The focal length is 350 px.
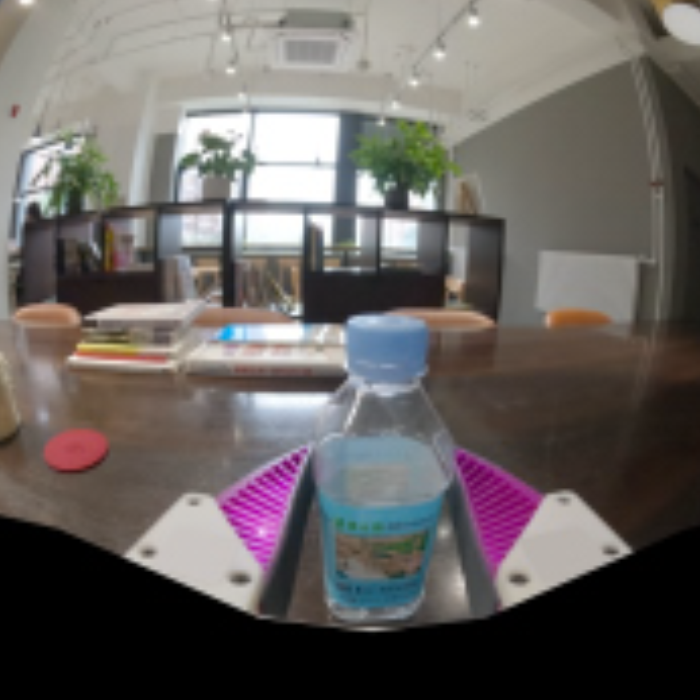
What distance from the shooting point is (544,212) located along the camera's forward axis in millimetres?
3565

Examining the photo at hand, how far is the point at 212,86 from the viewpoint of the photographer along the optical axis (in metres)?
4.500

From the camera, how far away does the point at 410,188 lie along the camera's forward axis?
1.797 meters

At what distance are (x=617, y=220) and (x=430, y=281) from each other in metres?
2.332

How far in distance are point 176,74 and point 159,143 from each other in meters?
1.340

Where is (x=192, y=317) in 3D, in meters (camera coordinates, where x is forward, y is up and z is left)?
(0.650, 0.057, 0.313)

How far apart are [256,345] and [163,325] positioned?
17.8 centimetres

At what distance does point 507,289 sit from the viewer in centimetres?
452.4

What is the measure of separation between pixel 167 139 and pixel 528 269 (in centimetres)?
631.7

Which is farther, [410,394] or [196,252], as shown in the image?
[196,252]

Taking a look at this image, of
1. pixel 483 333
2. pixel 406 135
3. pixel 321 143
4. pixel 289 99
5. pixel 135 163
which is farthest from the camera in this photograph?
pixel 321 143

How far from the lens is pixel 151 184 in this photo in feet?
16.742

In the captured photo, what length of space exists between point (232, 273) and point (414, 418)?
1636mm

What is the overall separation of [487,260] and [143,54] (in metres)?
5.824

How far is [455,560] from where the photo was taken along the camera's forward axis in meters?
0.204

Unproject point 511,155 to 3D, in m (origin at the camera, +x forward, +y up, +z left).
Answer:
(4.020, 2.671, -2.247)

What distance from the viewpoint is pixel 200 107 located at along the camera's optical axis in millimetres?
4855

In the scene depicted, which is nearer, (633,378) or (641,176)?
(633,378)

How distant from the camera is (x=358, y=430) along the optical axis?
135mm

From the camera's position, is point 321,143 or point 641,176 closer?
point 641,176

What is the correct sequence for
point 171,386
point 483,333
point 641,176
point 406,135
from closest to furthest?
point 171,386, point 483,333, point 406,135, point 641,176

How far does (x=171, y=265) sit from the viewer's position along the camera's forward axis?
1635mm

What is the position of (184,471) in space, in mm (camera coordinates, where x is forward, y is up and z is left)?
(294, -118, 157)
